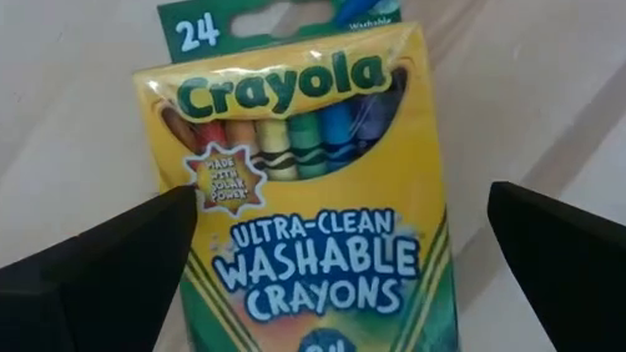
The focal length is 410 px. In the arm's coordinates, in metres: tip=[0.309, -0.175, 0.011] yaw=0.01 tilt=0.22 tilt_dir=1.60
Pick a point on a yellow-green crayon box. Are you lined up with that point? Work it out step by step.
Yellow-green crayon box: pixel (306, 154)
Going straight down, the gripper lands at: (340, 202)
Offset right in the picture ~ -0.010 m
Offset up in the picture ~ 0.015 m
Picture right, in the arm's axes = (cos(yaw), sin(yaw)) = (cos(0.01), sin(0.01)) = (1.000, 0.010)
Picture up, in the arm's axes = (-sin(yaw), cos(yaw)) = (-0.010, 1.000)
Move = offset right * picture right + offset up * picture up = -0.010 * (1.000, 0.010) + 0.015 * (-0.010, 1.000) = (-0.010, 0.015) m
Target = tip + move = (0.309, -0.175) + (-0.010, 0.015) = (0.299, -0.160) m
Length of the move = sqrt((-0.010)**2 + 0.015**2) = 0.018 m
Lined up (within 0.02 m)? 0.018 < 0.02, so yes
